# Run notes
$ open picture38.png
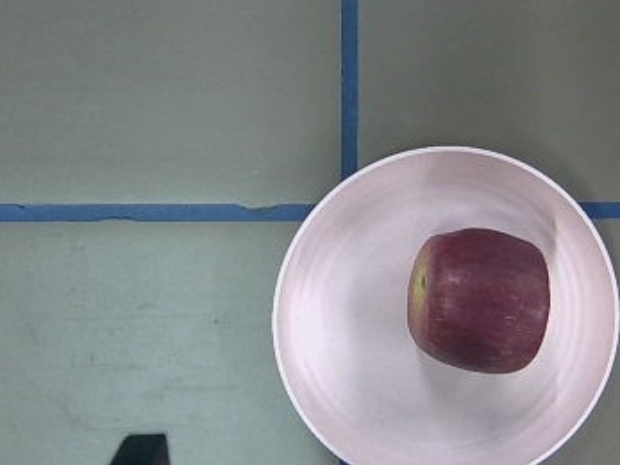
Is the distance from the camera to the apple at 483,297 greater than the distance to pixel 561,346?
No.

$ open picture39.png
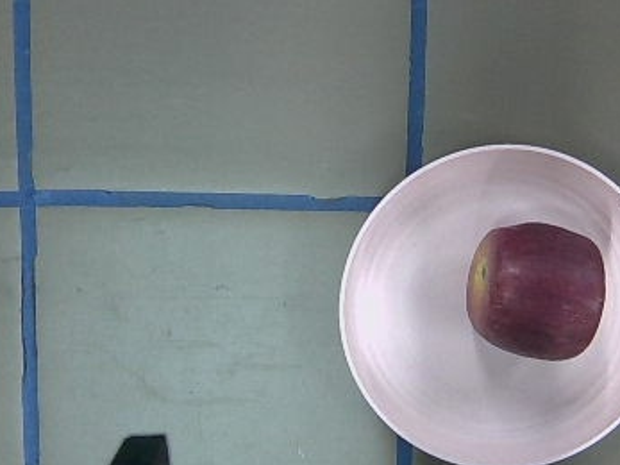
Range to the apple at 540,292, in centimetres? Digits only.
43.0

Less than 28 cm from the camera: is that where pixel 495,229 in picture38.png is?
No.

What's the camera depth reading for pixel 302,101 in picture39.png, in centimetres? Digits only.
51.3

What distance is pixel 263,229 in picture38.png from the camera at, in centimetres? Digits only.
49.1

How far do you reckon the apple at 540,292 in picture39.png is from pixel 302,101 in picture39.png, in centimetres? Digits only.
18.6

